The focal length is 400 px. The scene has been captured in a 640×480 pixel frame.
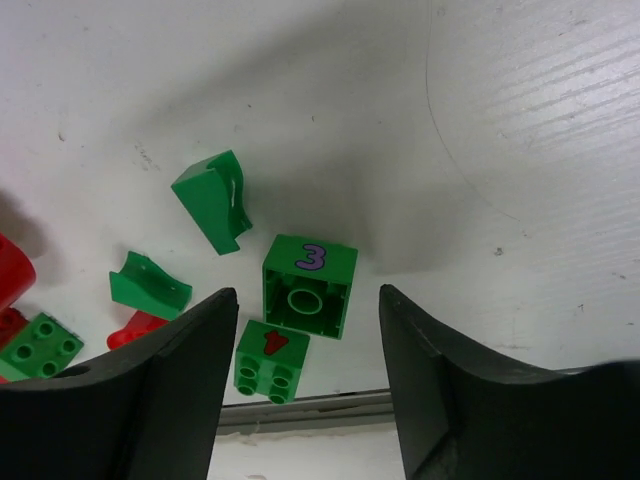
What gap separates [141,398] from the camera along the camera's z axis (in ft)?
0.231

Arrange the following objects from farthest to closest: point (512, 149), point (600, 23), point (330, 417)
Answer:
point (330, 417) > point (512, 149) > point (600, 23)

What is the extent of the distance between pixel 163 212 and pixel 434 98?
113 mm

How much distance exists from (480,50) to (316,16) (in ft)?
0.148

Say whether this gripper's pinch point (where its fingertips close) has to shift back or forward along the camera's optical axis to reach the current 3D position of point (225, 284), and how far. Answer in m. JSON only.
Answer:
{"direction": "forward", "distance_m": 0.033}

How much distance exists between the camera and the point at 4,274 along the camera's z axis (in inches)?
6.46

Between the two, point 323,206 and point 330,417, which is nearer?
point 323,206

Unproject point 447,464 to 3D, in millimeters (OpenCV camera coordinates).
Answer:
(23, 41, 72)

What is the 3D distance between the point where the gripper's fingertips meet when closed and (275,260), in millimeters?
20

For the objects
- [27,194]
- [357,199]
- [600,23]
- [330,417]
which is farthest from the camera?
[330,417]

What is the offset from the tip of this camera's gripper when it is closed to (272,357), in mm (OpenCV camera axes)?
(-17, 33, 32)

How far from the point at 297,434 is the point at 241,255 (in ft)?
0.485

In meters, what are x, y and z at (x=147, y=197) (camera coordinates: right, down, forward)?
(-0.070, -0.018, 0.159)

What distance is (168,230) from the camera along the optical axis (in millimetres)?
168

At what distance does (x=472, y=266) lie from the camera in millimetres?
148

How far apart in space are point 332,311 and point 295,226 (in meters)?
0.035

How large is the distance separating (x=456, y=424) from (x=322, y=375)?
0.155 m

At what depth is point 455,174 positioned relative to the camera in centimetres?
12.7

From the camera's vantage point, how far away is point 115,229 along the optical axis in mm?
174

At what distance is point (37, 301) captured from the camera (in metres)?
0.222

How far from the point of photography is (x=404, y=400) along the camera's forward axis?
10.3 centimetres

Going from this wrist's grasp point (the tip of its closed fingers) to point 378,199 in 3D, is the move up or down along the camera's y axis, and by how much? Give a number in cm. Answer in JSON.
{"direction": "up", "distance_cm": 3.4}

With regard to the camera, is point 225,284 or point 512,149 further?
point 225,284

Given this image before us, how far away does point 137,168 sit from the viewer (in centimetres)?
15.1

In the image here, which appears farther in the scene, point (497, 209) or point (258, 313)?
point (258, 313)

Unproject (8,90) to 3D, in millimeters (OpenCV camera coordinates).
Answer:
(-113, -55, 141)

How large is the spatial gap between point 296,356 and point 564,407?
15.2cm
